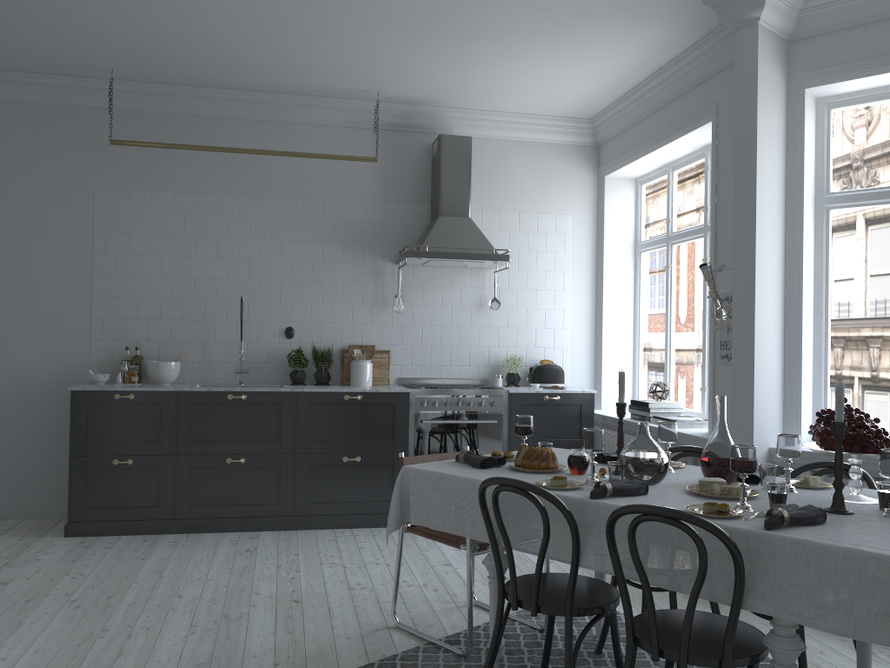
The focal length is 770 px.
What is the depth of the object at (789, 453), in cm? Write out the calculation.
Opposite edges: (790, 433), (787, 491)
True span ≈ 21.8 cm
Span in the image = √((790 − 787)² + (491 − 433)²) = 58 px
Depth = focal length × true span / span in the image = 770 × 21.8 / 58 = 289.4 cm
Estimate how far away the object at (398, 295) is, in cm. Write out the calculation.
Opposite edges: (398, 268), (400, 312)
True span ≈ 36.4 cm
Span in the image = √((400 − 398)² + (312 − 268)²) = 44 px
Depth = focal length × true span / span in the image = 770 × 36.4 / 44 = 637.0 cm
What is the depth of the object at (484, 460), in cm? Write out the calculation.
Opposite edges: (456, 456), (504, 464)
True span ≈ 21.8 cm
Span in the image = √((504 − 456)² + (464 − 456)²) = 49 px
Depth = focal length × true span / span in the image = 770 × 21.8 / 49 = 342.6 cm
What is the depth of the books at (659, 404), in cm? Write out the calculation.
Opposite edges: (630, 404), (681, 406)
True span ≈ 38.4 cm
Span in the image = √((681 − 630)² + (406 − 404)²) = 51 px
Depth = focal length × true span / span in the image = 770 × 38.4 / 51 = 579.8 cm
